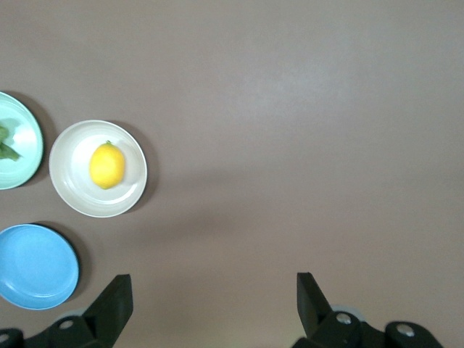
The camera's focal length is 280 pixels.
The lettuce appears at a camera distance of 0.569 m.
Width-wise, the lemon comes in at 0.075 m.
The distance of the lettuce at pixel x=8, y=152 from the beige-pink plate at pixel x=73, y=182 is about 0.141 m.
Depth comparison of the lemon and the blue plate at pixel x=36, y=267: the farther is the blue plate.
